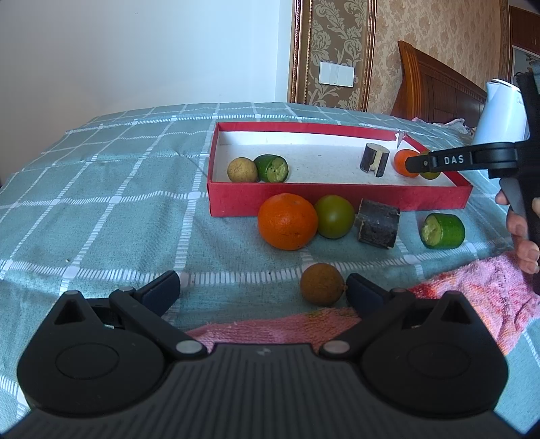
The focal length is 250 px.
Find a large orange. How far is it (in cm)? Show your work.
Position in the image: (287, 221)
Edges: (258, 215), (316, 227)
Size in pixels = √((316 − 258)² + (227 − 215)²) = 59 px
True size ≈ 4.2 cm
Distance from the camera = focal length × true size ÷ size in pixels = 250 × 4.2 ÷ 59 = 17.8 cm
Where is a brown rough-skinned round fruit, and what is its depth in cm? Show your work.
Position in the image: (321, 282)
Edges: (306, 300), (337, 269)
Size in pixels = √((337 − 306)² + (300 − 269)²) = 44 px
True size ≈ 2.5 cm
Distance from the camera = focal length × true size ÷ size in pixels = 250 × 2.5 ÷ 44 = 14.2 cm
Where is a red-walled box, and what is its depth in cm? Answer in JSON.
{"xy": [323, 154], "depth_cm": 33.6}
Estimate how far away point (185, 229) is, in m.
0.198
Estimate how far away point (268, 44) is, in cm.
77.8
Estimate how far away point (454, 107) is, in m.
1.149
